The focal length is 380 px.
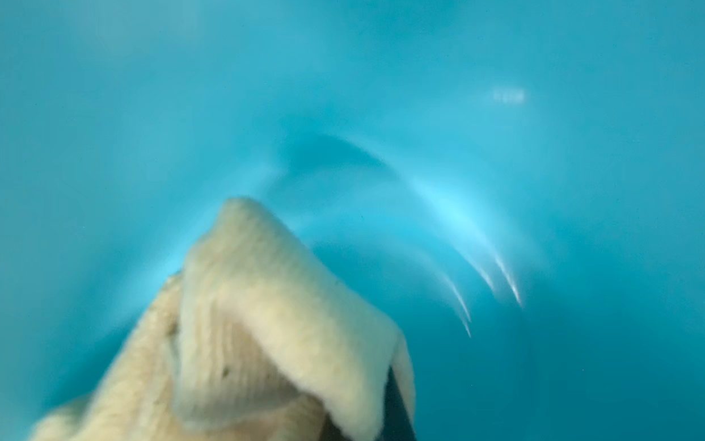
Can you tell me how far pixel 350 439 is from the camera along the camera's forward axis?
73 millimetres

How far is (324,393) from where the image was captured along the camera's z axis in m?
0.075

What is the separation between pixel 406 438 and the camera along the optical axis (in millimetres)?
72

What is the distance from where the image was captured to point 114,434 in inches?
3.75

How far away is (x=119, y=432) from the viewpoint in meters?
0.095

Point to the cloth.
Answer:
(254, 337)

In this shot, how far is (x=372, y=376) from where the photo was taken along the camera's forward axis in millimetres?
78
